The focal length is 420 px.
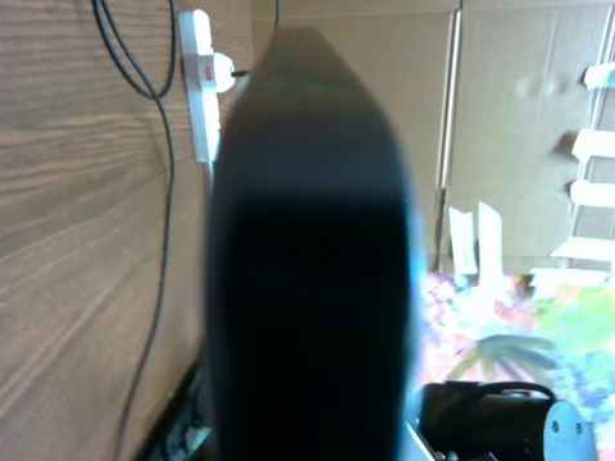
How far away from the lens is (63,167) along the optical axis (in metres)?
0.338

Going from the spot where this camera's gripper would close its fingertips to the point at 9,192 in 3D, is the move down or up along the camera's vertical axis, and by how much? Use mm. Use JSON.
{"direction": "up", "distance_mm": 60}

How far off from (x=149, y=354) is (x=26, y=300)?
207 mm

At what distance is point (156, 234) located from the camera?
49.9cm

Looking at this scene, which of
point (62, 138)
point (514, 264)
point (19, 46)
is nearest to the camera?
point (19, 46)

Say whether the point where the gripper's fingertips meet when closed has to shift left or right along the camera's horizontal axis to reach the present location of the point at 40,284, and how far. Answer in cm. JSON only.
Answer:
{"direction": "left", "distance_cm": 20.4}

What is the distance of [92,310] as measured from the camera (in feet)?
1.250

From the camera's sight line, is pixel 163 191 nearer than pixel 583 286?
Yes

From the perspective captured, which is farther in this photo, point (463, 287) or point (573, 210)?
point (463, 287)

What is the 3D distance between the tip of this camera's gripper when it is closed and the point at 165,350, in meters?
0.482

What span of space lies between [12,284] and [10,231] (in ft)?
0.126

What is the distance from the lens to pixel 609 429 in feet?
3.845

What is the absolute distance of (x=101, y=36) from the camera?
385 millimetres

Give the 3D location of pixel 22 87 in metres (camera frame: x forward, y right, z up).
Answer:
(0.295, -0.207, 0.104)

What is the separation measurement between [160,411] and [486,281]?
83.9 cm

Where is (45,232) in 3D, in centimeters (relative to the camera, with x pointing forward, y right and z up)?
(32.0, -20.5, -0.1)

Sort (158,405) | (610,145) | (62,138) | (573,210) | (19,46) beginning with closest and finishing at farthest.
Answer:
1. (19,46)
2. (62,138)
3. (158,405)
4. (610,145)
5. (573,210)

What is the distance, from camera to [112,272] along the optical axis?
0.410m

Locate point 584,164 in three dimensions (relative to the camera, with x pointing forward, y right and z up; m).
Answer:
(0.927, 0.615, 0.147)

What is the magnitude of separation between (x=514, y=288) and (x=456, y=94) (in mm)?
507

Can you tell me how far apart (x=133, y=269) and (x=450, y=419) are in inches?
13.53

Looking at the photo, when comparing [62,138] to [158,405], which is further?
[158,405]

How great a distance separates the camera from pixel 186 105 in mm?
575

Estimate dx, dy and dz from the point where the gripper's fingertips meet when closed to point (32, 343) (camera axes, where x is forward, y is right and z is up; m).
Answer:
(0.214, -0.206, -0.052)

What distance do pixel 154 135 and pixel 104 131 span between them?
102 millimetres

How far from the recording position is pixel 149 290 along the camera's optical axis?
0.483 metres

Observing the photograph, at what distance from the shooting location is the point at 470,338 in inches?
44.26
